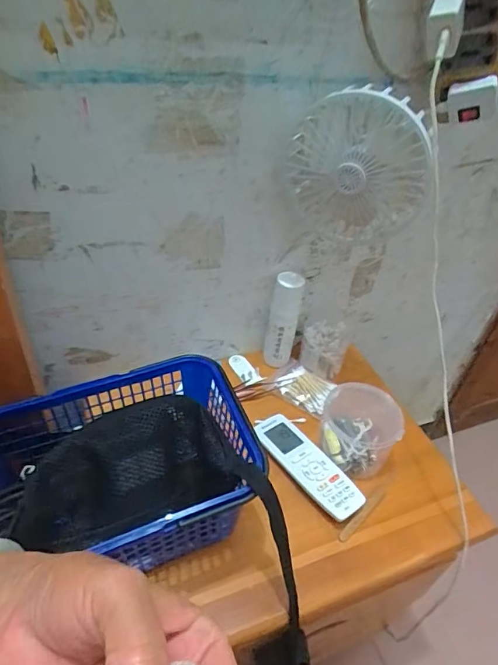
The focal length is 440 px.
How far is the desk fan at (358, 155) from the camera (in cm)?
46.8
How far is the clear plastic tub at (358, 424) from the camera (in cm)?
56.3
